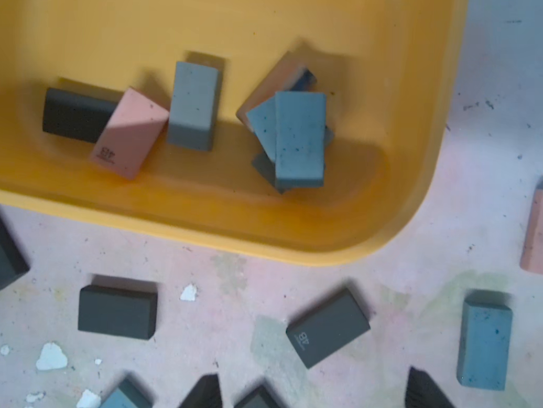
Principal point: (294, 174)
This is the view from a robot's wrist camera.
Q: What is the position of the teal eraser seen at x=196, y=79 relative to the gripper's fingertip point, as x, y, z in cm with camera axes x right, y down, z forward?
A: (-6.1, -10.6, 10.4)
